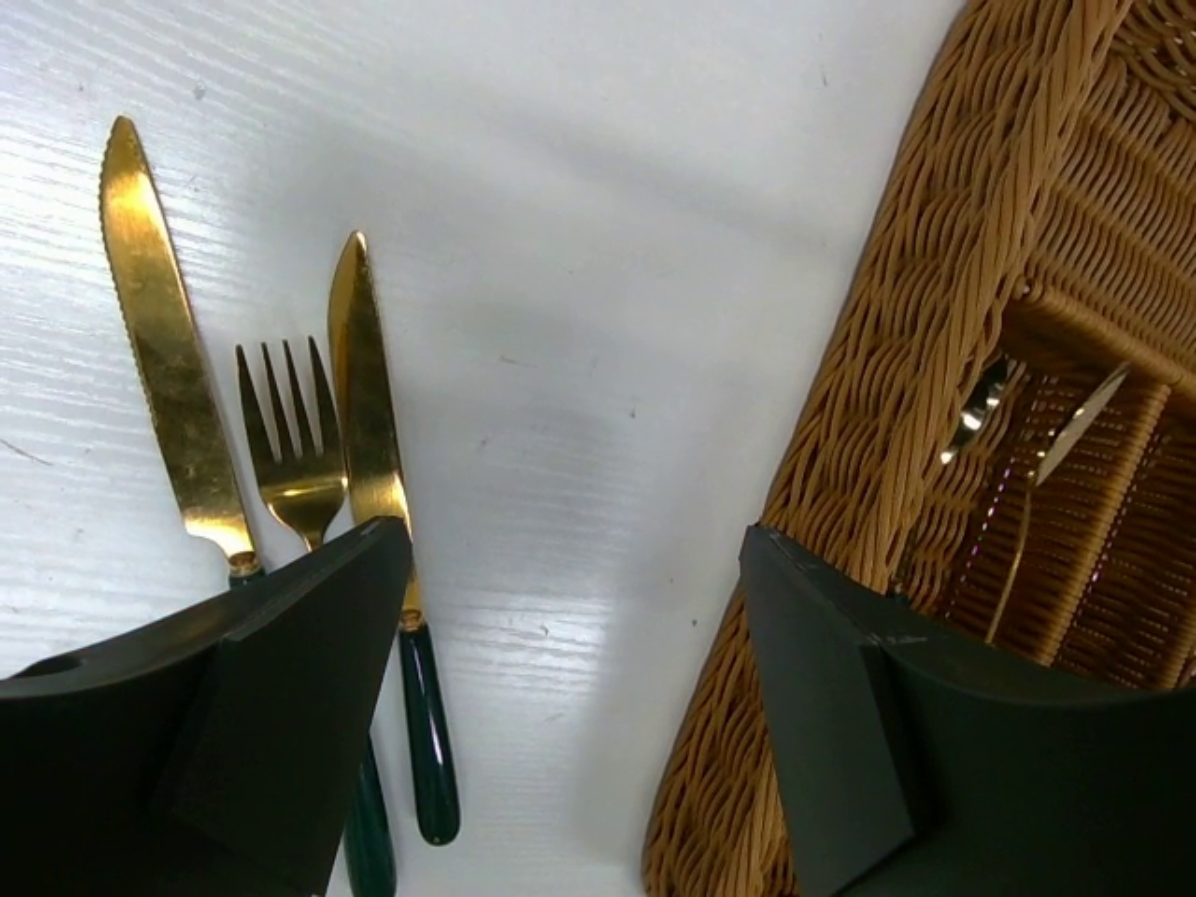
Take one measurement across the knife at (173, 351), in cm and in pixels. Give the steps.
True span ≈ 1.5 cm
Endpoints: (137, 362), (198, 345)
Span in the image = √((198 - 137)² + (362 - 345)²) = 63 px
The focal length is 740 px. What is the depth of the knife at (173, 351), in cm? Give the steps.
Depth = focal length × true span / span in the image = 740 × 1.5 / 63 = 17.6 cm
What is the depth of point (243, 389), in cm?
19.4
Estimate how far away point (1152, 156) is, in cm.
29.1
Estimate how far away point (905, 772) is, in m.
0.07
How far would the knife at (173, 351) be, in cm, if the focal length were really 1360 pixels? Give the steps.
Depth = focal length × true span / span in the image = 1360 × 1.5 / 63 = 32.4 cm
